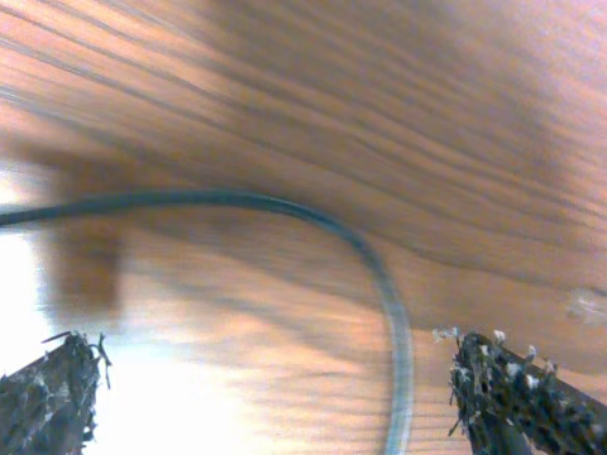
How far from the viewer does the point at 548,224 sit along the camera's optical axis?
182mm

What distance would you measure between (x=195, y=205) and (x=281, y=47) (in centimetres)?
5.5

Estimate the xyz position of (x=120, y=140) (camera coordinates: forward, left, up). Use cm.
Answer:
(10.8, 5.0, 2.4)

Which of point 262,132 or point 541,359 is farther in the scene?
point 541,359

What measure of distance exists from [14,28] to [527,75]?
0.17m

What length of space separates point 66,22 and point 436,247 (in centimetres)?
13.9

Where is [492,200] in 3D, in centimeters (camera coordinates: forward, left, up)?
(16.7, -7.3, 1.1)

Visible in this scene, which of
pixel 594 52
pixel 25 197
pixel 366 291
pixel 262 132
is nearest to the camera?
pixel 25 197

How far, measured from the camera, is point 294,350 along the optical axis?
0.14 meters

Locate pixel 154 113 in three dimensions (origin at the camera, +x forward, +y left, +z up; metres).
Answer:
(0.111, 0.042, 0.032)

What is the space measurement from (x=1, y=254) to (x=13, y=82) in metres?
0.04

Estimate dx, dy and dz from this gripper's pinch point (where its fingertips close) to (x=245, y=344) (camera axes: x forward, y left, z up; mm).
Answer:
(36, 10, -3)

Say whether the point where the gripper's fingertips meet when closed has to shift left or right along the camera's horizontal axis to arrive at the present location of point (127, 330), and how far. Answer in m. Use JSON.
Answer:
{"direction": "left", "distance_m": 0.042}

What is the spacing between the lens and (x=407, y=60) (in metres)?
0.14

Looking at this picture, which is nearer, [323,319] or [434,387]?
[323,319]

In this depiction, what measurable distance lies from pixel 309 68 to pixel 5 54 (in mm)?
83

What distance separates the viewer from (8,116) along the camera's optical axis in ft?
0.32

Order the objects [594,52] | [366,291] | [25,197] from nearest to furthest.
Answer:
1. [25,197]
2. [366,291]
3. [594,52]

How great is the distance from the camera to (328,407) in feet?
0.48

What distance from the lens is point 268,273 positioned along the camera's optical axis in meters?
0.13

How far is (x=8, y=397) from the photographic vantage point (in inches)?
2.48

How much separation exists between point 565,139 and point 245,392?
163 millimetres

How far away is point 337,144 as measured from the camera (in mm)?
136

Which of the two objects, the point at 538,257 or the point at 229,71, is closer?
the point at 229,71

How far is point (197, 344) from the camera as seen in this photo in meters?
0.12

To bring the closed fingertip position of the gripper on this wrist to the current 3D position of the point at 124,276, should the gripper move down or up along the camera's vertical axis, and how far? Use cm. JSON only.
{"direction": "up", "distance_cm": 2.1}

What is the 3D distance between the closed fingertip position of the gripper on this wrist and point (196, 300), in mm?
39
